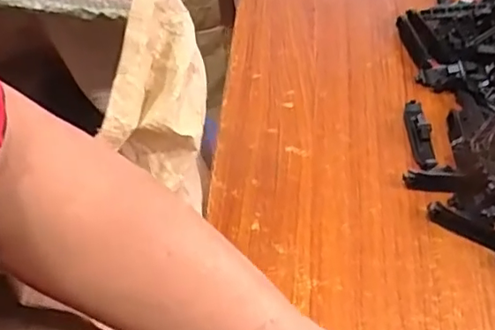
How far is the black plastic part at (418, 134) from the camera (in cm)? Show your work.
Edges: (412, 100), (429, 169)
Real size: about 6.6 cm
Size in pixels = sqrt((429 - 412)^2 + (169 - 100)^2) = 71 px
Focal length: about 560 px
Distance = focal length * real size / size in pixels = 560 * 6.6 / 71 = 52.1 cm
